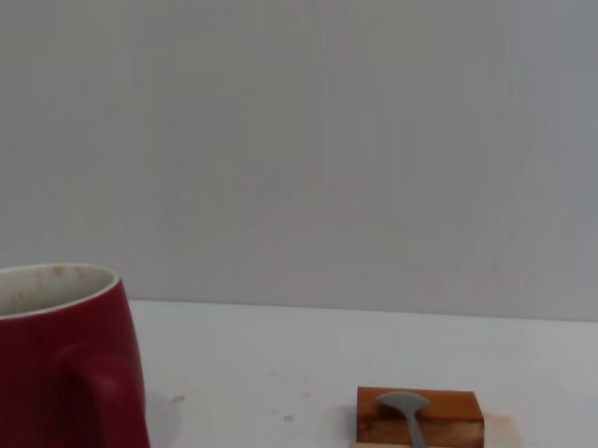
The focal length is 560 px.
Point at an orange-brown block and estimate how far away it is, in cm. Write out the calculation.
Position in the image: (451, 422)
Edges: (356, 415), (483, 420)
Size in the image = sqrt((483 - 356)**2 + (420 - 415)**2) = 127 px
Real size ~ 6.0 cm
Depth = focal length * real size / size in the image = 560 * 6.0 / 127 = 26.5 cm
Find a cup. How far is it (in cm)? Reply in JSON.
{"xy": [71, 375], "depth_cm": 21.6}
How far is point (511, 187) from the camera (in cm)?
42.2
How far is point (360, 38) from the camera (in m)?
0.410
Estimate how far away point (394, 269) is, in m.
0.453
